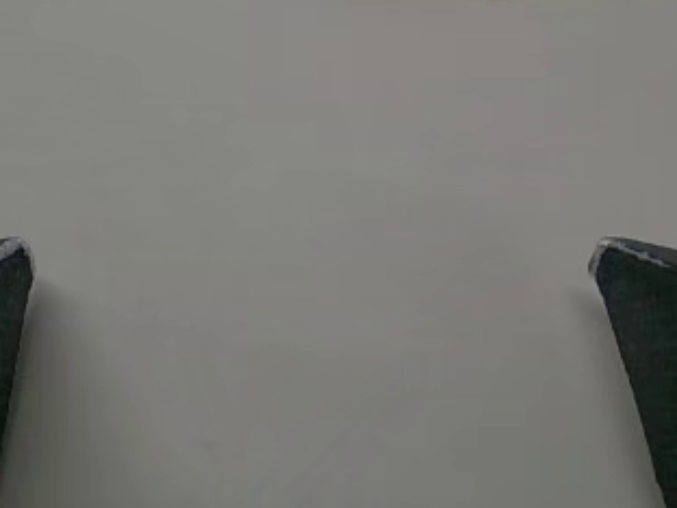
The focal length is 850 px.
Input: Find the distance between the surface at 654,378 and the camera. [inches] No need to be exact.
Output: Depth: 4 in.
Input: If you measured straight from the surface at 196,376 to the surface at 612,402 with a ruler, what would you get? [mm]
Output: Looks like 50 mm.
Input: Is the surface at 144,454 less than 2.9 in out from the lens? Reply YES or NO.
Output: NO
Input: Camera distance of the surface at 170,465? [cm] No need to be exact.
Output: 9 cm from the camera.
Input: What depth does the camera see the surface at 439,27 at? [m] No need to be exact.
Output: The camera is 0.15 m from the surface at 439,27.
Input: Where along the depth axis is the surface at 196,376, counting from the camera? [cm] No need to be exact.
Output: Around 10 cm.
